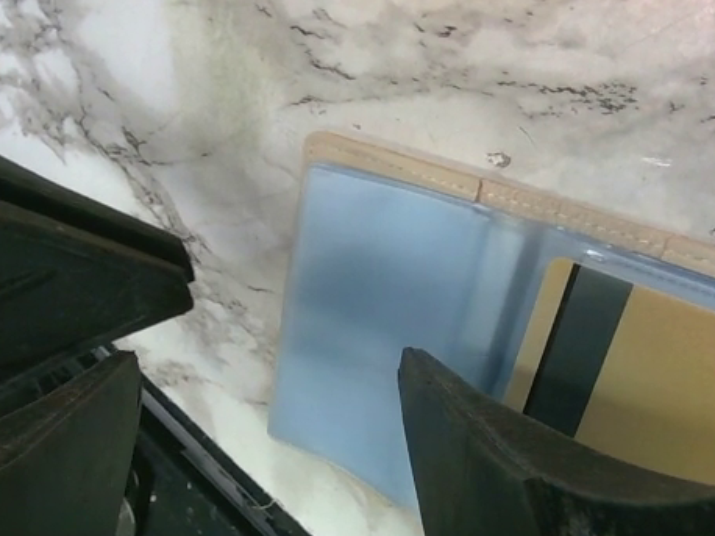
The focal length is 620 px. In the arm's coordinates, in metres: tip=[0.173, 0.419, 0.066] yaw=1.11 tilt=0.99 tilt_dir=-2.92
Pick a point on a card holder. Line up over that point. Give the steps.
Card holder: at (654, 363)
Going straight down, the gripper lands at: (371, 334)
Error right in the image ≈ 0.073 m
Error up in the image ≈ 0.005 m, ignoring height (the point only appears below the landing spot because of the viewpoint)
Image right, in the arm's axes = (cos(yaw), sin(yaw)) = (cos(1.11), sin(1.11)) = (0.445, 0.896)
Image up, in the arm's axes = (-sin(yaw), cos(yaw)) = (-0.896, 0.445)
Move = error right · image right + error up · image up = 0.073 · (0.445, 0.896) + 0.005 · (-0.896, 0.445) = (0.028, 0.068) m
New position = tip + move = (0.173, 0.419) + (0.028, 0.068) = (0.201, 0.487) m
Length of the move = √(0.028² + 0.068²) = 0.074 m
Lined up before the move (within 0.02 m)? 0.074 ≥ 0.02, so no
